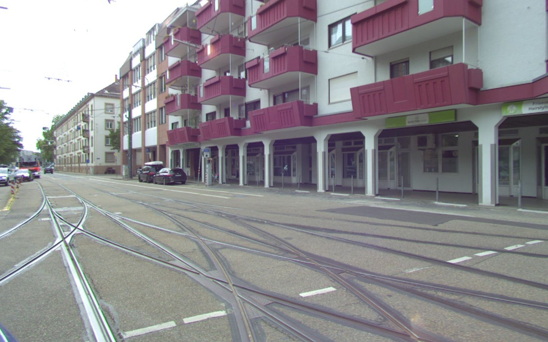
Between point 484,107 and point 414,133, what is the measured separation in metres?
5.55

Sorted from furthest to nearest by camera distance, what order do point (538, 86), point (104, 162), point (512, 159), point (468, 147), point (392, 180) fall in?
1. point (104, 162)
2. point (392, 180)
3. point (468, 147)
4. point (512, 159)
5. point (538, 86)

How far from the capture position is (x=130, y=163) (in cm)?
4344

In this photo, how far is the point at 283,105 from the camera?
730 inches

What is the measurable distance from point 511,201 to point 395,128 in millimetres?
5062

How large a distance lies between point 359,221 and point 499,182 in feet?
19.2

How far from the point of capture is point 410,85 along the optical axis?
1257cm

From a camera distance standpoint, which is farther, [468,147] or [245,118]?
[245,118]

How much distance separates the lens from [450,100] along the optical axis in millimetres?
11592

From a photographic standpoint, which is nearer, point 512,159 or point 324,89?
point 512,159

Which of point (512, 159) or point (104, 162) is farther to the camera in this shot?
point (104, 162)

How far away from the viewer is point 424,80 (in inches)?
479

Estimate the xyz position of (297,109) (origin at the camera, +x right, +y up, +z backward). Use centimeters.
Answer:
(121, 308, -1774)

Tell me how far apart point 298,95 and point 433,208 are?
35.2 ft

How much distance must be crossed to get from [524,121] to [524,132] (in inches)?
17.0

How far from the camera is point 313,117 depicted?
59.6 feet

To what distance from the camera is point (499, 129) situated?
11794 mm

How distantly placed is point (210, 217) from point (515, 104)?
33.6 feet

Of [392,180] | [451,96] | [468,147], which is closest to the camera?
[451,96]

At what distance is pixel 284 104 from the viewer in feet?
69.3

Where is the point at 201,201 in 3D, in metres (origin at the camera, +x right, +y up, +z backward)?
(-3.22, -1.33, -15.80)

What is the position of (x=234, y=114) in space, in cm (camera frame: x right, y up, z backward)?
(-295, 406, -2579)

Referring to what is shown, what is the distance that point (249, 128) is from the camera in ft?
75.9
